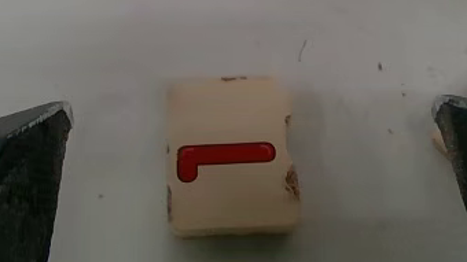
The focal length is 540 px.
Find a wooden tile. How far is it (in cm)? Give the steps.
Position in the image: (234, 184)
Edge pixels: (167, 158), (288, 154)
Span in pixels = sqrt((288 - 167)**2 + (158 - 154)**2) = 121 px
Physical span ~ 2.5 cm
Depth = focal length * physical span / span in pixels = 540 * 2.5 / 121 = 11.2 cm
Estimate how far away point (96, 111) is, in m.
0.126
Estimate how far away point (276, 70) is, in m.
0.131
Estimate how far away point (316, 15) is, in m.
0.140
